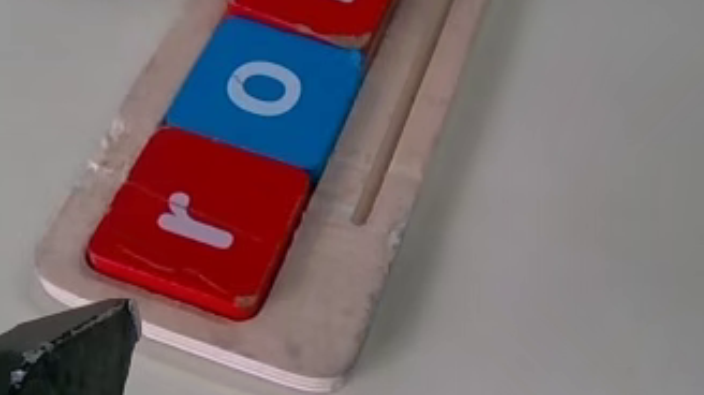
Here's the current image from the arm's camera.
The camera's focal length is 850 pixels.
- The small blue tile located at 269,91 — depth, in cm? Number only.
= 16.2
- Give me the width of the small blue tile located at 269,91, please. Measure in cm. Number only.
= 3.1
